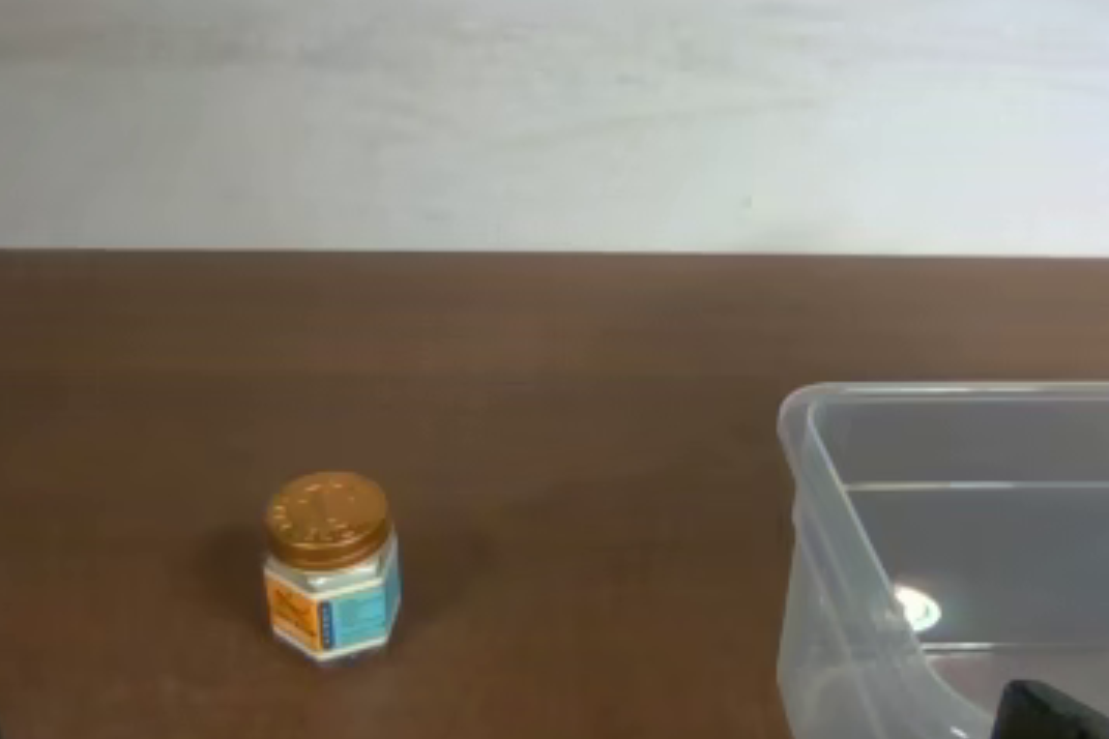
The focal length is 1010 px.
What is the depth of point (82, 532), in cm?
39.3
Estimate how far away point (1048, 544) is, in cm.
31.3
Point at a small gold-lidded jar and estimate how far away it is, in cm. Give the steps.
Location: (333, 541)
Endpoints: (332, 473), (332, 659)
Span in pixels = 659 - 473 = 186 px
Actual span ≈ 6.1 cm
Distance from the camera = focal length × actual span / span in pixels = 1010 × 6.1 / 186 = 33.1 cm
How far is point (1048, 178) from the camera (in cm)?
61.9
